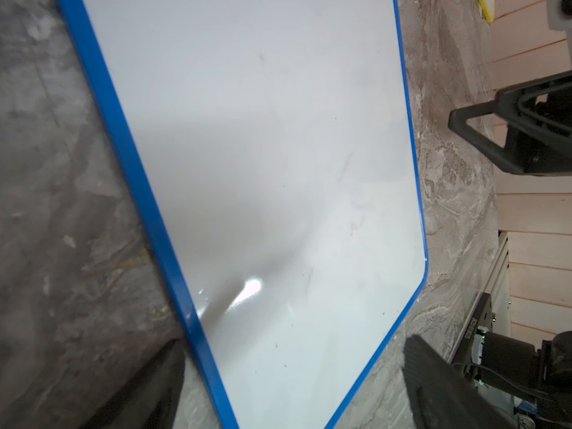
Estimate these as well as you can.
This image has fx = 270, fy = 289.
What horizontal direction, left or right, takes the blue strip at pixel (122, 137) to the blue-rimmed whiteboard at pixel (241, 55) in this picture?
right
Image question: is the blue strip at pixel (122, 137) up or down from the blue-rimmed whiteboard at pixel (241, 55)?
down
